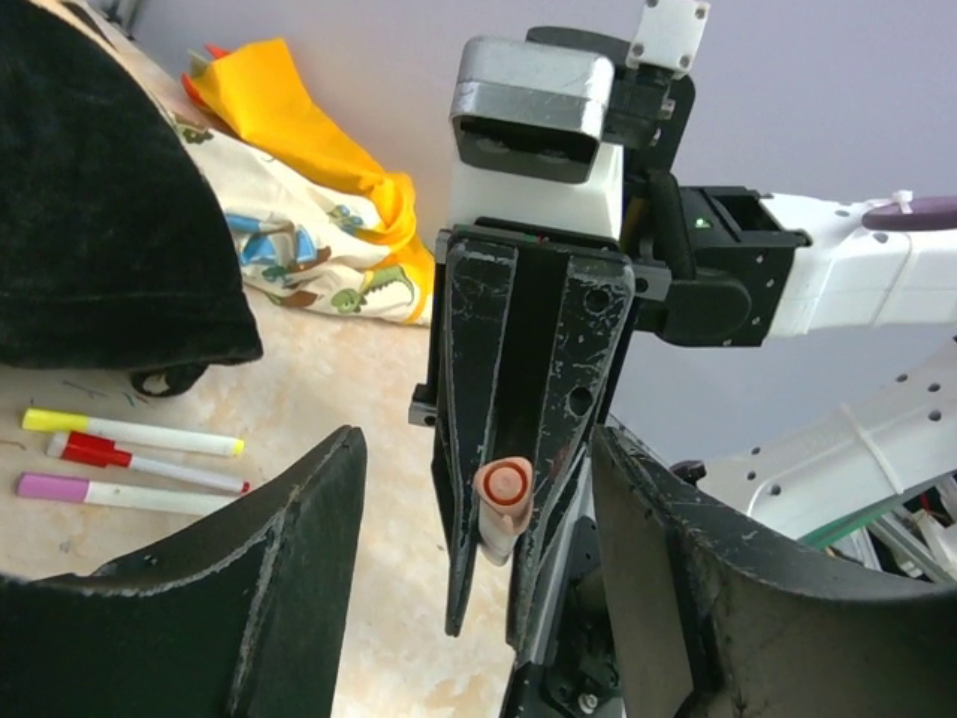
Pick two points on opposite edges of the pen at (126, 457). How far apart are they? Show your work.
Real size ≈ 11.0 cm
Endpoints: (49, 441), (248, 483)
Apparent size = sqrt((248 - 49)^2 + (483 - 441)^2) = 203 px
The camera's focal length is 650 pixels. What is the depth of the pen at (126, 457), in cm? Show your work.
Distance = focal length * real size / apparent size = 650 * 11.0 / 203 = 35.2 cm
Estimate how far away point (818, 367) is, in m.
0.704
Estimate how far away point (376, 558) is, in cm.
43.8
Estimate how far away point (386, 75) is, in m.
0.702
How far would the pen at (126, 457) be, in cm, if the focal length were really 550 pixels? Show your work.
Distance = focal length * real size / apparent size = 550 * 11.0 / 203 = 29.8 cm
